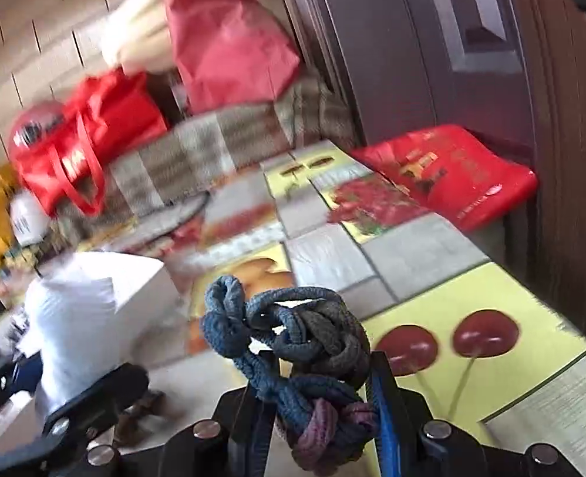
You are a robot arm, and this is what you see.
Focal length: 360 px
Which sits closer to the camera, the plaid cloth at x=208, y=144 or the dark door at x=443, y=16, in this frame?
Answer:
the dark door
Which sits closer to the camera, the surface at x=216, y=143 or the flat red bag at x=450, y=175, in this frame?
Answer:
the flat red bag at x=450, y=175
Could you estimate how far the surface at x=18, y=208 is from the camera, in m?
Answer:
roughly 0.818 m
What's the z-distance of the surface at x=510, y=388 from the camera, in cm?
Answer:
roughly 13.4 cm
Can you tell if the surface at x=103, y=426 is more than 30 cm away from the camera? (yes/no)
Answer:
no
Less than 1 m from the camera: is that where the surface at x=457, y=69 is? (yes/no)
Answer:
yes
